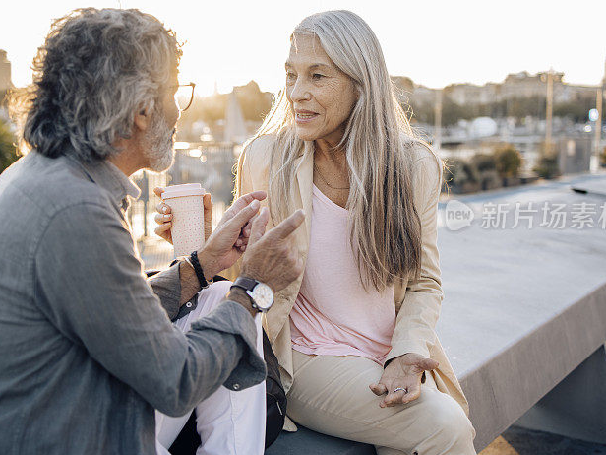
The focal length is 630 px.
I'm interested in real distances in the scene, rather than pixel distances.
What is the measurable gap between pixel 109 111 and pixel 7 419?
0.65 m

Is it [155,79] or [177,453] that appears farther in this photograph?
[177,453]

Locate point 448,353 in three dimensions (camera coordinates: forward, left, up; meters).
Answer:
(3.01, -0.68, -0.59)

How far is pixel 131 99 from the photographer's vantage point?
4.38 ft

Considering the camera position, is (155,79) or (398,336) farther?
(398,336)

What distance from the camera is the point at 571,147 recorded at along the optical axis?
24027 millimetres

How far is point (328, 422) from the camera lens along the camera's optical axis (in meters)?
2.11

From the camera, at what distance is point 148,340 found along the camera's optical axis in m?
1.23

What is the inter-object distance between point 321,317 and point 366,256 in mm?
288

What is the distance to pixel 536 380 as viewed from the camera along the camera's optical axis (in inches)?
130

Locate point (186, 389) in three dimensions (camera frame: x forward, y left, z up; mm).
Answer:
(1304, 243, -337)

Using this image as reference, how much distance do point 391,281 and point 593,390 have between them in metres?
2.93

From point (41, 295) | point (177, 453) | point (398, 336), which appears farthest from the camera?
point (398, 336)

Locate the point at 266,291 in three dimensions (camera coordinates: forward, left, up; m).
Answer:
(1.58, 0.09, -0.16)

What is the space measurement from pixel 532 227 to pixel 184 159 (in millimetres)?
5793

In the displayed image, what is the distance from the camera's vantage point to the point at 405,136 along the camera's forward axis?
8.17ft

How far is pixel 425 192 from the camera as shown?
2359 mm

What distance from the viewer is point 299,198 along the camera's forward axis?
2325mm

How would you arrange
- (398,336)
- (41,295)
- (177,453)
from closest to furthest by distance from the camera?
(41,295) → (177,453) → (398,336)

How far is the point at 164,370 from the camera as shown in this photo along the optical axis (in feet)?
4.11

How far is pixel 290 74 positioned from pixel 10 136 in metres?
7.28

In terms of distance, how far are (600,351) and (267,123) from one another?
3.15 metres

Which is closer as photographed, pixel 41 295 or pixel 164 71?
pixel 41 295
